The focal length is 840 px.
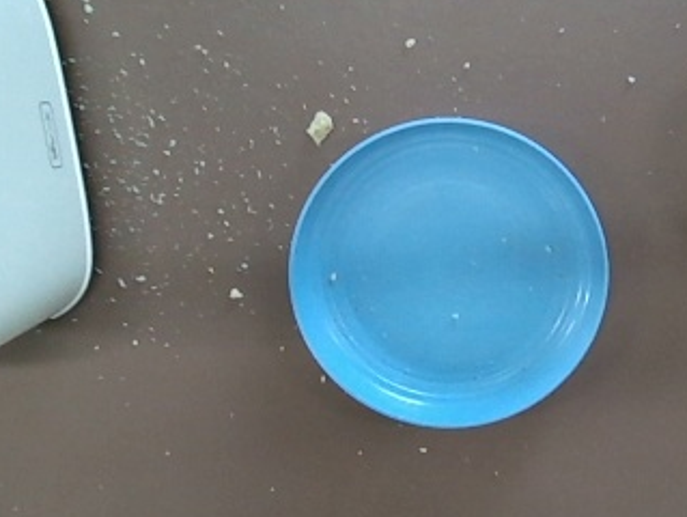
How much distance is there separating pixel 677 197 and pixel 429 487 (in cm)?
25.8

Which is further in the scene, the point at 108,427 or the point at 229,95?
the point at 108,427

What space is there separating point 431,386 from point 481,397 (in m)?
0.033

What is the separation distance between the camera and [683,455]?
542 mm

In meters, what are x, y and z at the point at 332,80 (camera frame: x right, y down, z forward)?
(-0.005, -0.108, 0.520)

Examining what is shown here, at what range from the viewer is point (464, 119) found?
49.1 cm

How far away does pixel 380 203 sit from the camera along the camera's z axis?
0.523 m

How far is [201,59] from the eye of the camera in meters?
0.527

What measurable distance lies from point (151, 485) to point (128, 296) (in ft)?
0.447

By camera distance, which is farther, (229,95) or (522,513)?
(522,513)

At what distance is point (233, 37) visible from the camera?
522 mm

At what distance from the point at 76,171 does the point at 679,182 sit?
37.0cm

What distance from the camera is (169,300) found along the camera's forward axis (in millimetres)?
565

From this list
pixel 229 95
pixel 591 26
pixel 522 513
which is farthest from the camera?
pixel 522 513

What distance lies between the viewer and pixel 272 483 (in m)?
0.586

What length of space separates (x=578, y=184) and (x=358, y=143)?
138 mm

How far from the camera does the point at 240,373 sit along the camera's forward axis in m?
0.570

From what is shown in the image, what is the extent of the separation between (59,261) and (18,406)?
144 millimetres

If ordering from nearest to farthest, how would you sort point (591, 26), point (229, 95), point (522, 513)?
point (591, 26) < point (229, 95) < point (522, 513)

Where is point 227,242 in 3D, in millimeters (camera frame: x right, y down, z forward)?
(-73, -10, 552)

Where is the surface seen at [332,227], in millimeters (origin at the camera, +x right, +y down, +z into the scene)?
(-5, -19, 528)

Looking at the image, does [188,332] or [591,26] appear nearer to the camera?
[591,26]

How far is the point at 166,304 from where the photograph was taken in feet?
1.857
